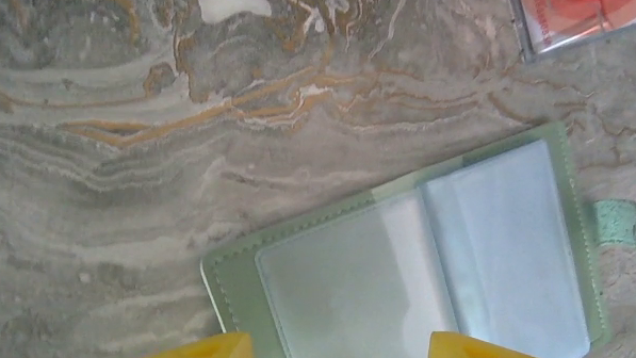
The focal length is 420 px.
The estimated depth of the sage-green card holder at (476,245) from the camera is 162 millimetres.
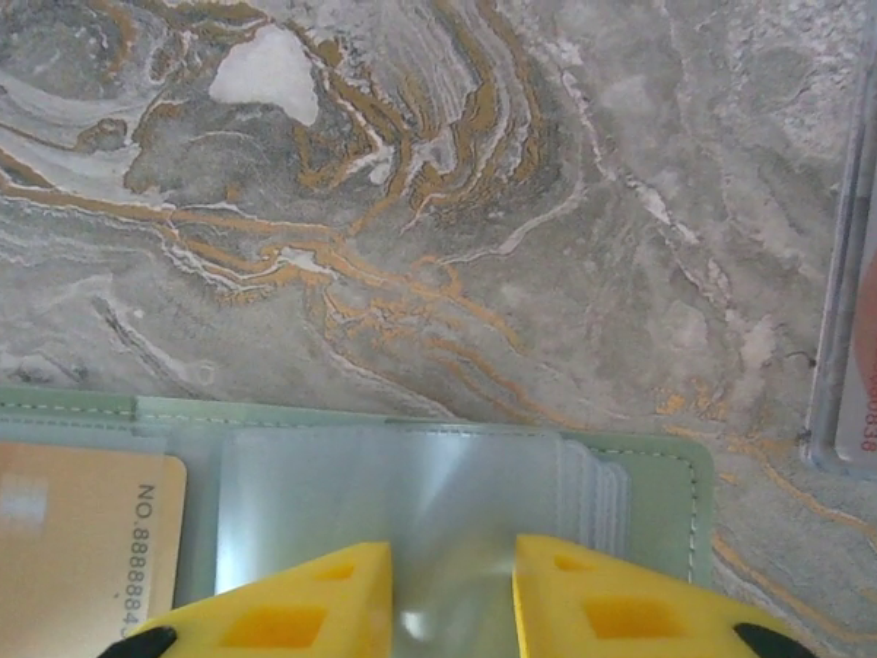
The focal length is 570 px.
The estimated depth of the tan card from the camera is 102 millimetres.
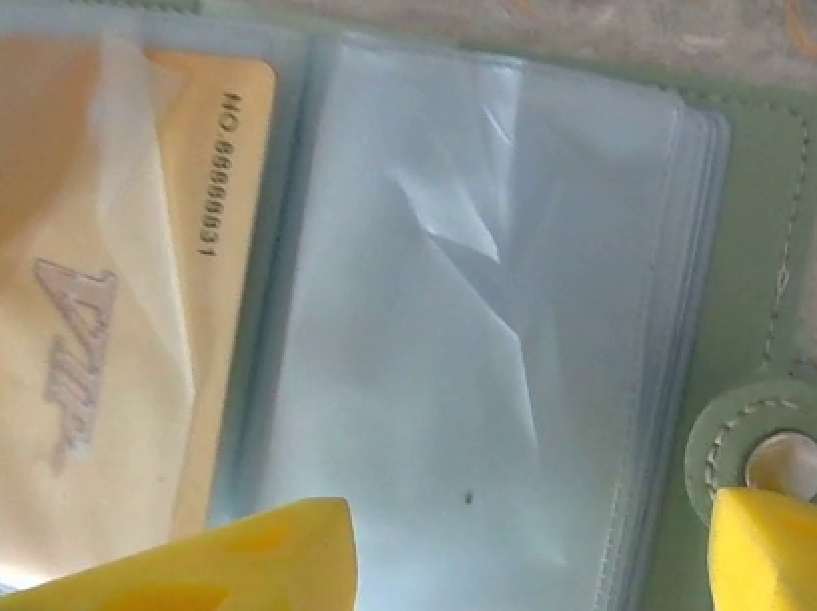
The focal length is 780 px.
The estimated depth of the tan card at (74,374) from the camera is 123 millimetres.
